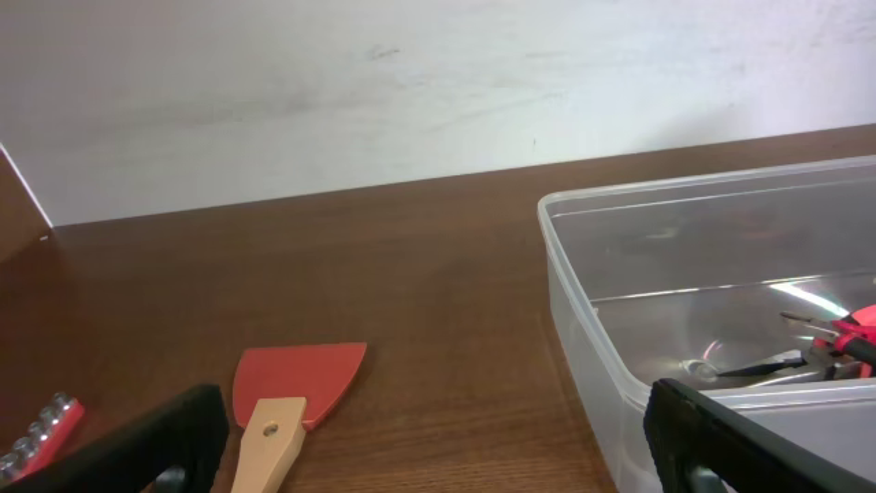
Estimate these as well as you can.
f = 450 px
Based on the wrist camera, what up or down move of the end effector aligns it with the screwed cream handle? Reply in plain English. Answer: Go 15.4 cm down.
right of the claw: the scraper? Yes or no? Answer: No
On which side, left or right, of the fingers is the container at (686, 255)? Reply in plain English. Answer: Right, judging by the image.
How far should I advance the hand so its fingertips are level with the container? Reply in plain English. Answer: 23.8 cm in the pointing direction.
Could you tell me how far to the left or right the screwed cream handle is from the fingers? Reply in plain English. Answer: For the screwed cream handle: 10.3 cm to the left.
